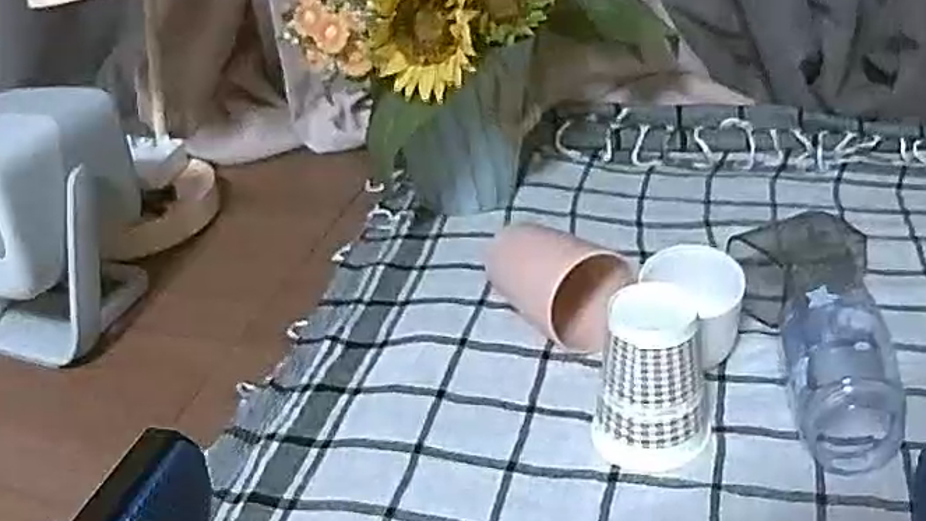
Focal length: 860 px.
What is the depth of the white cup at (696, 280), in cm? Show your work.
Actual size ≈ 7.4 cm
Edges: (672, 246), (736, 337)
Size in the image = √((736 - 672)² + (337 - 246)²) = 111 px
Distance = focal length × actual size / size in the image = 860 × 7.4 / 111 = 57.3 cm
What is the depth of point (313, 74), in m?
0.907
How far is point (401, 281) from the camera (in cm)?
66.3
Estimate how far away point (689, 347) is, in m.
0.454
